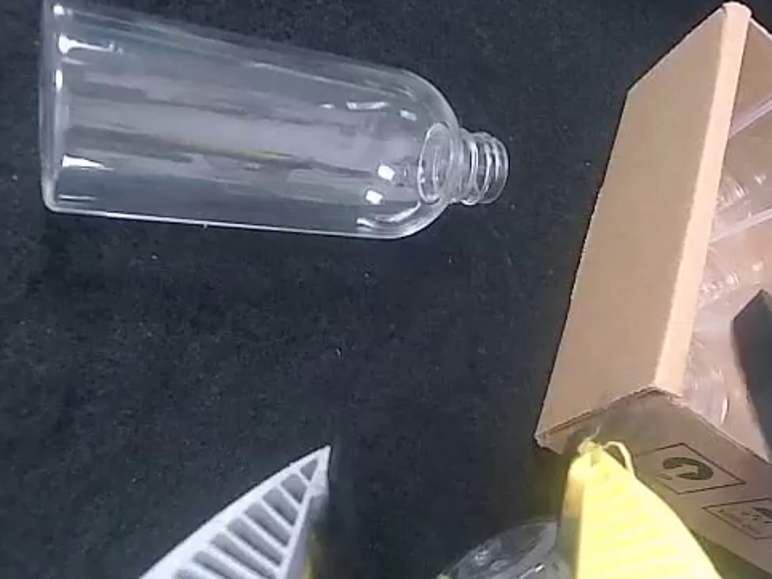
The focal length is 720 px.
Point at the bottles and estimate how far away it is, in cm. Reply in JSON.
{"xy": [248, 146], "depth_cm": 15.9}
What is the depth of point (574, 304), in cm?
22.7
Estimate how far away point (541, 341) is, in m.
0.219
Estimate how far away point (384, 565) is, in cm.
17.7
